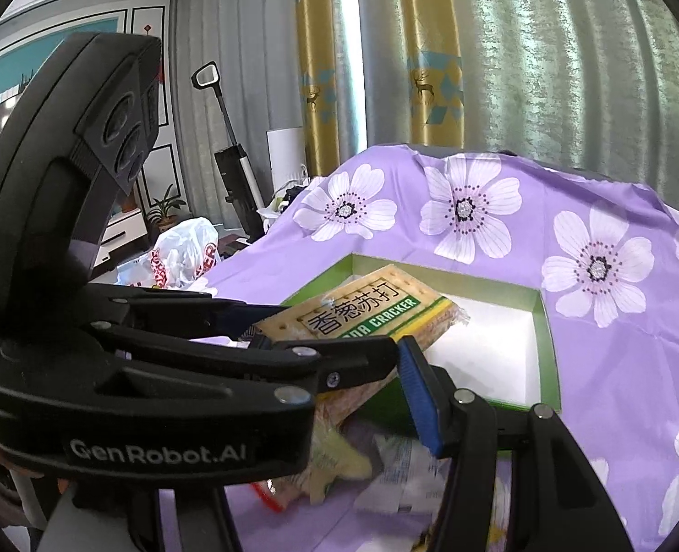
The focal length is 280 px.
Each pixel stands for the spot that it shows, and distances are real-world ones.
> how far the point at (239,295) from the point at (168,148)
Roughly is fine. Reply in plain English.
Taking depth into account, the point at (239,295) and the point at (168,148) are 218 cm apart.
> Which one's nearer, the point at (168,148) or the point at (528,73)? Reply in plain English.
Of the point at (168,148) and the point at (528,73), the camera is closer to the point at (528,73).
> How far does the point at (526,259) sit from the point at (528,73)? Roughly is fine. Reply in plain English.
The 3D distance between the point at (528,73) and the point at (526,259) comes to 68 cm.
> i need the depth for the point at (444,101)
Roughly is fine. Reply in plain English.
The camera sees the point at (444,101) at a depth of 78 cm.
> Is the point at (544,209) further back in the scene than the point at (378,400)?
yes
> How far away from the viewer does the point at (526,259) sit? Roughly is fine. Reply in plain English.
The depth of the point at (526,259) is 43 cm.
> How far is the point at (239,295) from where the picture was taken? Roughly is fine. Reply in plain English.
The range from the camera to the point at (239,295) is 43 cm.
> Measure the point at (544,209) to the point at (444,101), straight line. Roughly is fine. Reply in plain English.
The distance separating the point at (544,209) and the point at (444,101) is roughly 61 cm.
